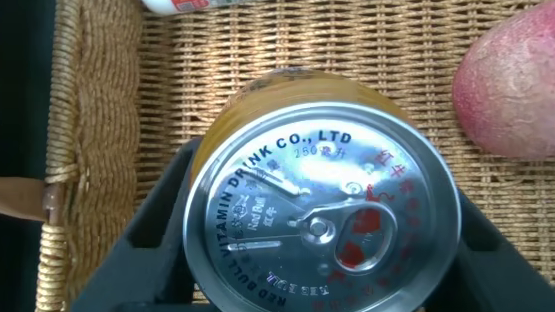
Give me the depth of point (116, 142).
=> Close to 6.6 in.
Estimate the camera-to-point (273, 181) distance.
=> It's 3.0 in away.
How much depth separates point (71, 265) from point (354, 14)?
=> Looks like 2.7 in.
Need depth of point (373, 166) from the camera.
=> Maybe 3.0 in.
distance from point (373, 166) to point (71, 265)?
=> Estimated: 5.1 in.
